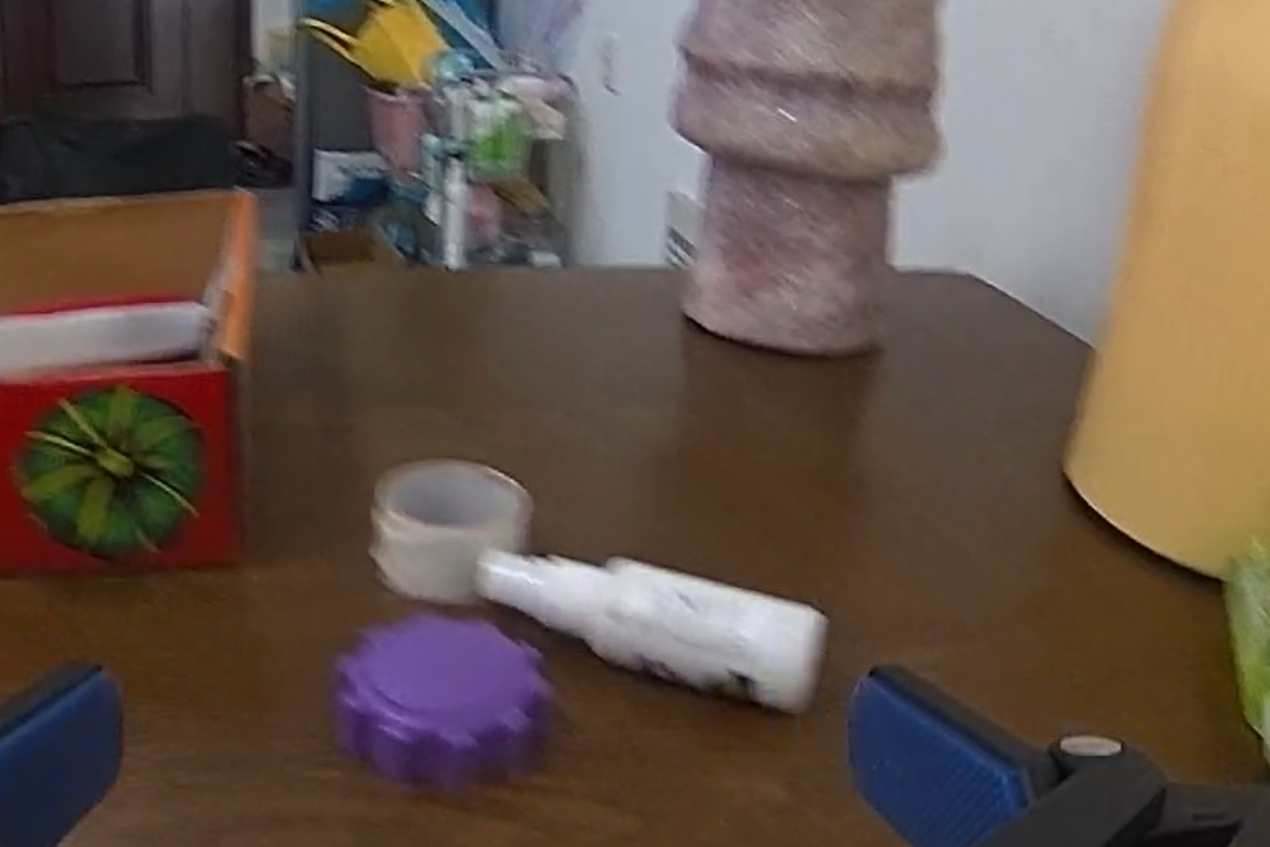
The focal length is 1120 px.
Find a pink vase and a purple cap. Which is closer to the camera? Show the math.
Pink vase: pixel (805, 83), depth ≈ 48.1 cm
Purple cap: pixel (440, 699), depth ≈ 27.0 cm
Comparison: 27.0 < 48.1
Answer: purple cap
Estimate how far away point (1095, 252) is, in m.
0.67
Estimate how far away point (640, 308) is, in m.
0.60
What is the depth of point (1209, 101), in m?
0.32
